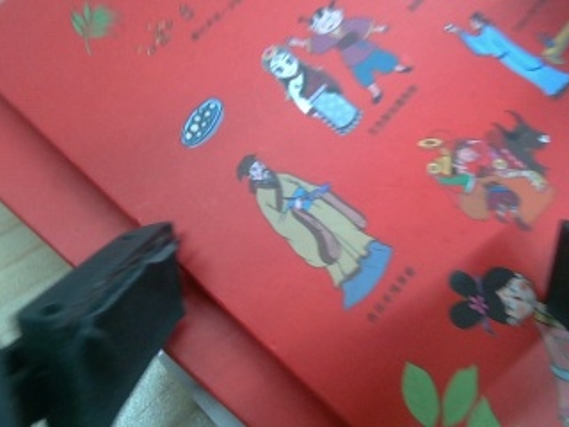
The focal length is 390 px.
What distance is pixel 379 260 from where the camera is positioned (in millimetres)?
91

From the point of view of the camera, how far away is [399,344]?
8.5 centimetres

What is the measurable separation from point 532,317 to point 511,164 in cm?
4.0

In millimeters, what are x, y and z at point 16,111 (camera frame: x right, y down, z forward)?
(-70, -27, 109)

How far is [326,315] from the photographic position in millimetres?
88

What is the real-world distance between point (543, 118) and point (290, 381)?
0.101 meters

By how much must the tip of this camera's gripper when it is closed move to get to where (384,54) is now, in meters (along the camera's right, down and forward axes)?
(0.010, -0.056, 0.002)

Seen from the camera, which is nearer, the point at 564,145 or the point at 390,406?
the point at 390,406

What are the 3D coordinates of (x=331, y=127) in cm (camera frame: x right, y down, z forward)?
(1.3, -2.3, 10.4)

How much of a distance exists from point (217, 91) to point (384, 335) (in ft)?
0.252

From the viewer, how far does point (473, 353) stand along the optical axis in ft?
0.278

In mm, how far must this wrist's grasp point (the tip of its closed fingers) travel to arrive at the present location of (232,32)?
71

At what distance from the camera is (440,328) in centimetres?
8.6

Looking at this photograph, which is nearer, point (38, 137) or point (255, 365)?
point (255, 365)

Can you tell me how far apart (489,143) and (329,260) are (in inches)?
2.21

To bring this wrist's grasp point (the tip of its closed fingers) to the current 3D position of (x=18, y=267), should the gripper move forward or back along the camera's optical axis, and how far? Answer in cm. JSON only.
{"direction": "forward", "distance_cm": 1.8}

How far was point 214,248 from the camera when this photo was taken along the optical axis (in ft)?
0.309

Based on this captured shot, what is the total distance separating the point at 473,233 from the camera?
0.093 meters

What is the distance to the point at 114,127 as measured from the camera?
105 millimetres

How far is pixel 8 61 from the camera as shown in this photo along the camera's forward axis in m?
0.111

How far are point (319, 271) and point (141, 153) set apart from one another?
0.054 meters

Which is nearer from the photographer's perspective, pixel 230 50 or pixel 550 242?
pixel 550 242

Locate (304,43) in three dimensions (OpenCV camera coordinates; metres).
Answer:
(0.006, -0.051, 0.115)

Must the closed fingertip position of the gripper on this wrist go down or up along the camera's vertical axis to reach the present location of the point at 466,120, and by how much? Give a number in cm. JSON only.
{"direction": "up", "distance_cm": 3.4}

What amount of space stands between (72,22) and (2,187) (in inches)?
2.01
